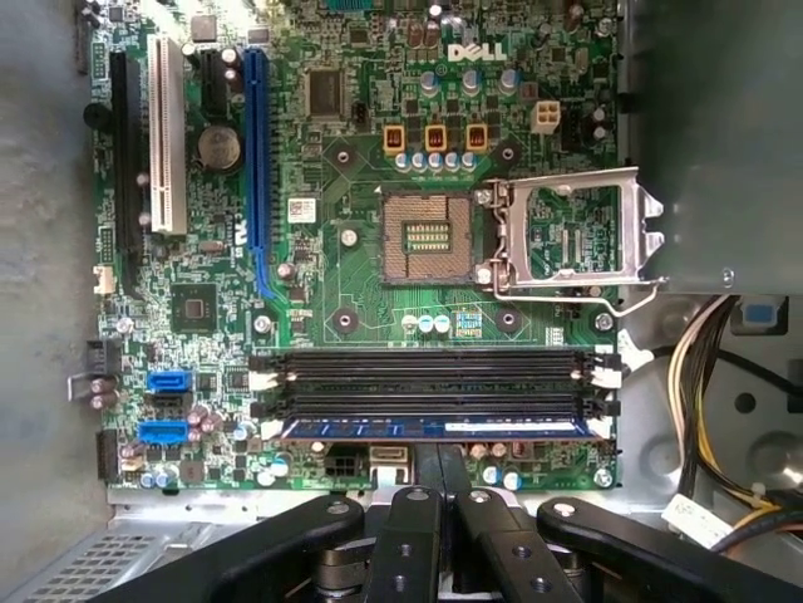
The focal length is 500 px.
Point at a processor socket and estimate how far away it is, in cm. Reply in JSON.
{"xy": [427, 234], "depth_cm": 22.7}
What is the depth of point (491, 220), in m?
0.23
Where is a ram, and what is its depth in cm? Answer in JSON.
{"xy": [433, 429], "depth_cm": 21.2}
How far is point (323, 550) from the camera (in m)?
0.10
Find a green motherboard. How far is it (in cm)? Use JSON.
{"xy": [328, 303], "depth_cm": 23.1}
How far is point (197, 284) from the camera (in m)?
0.23
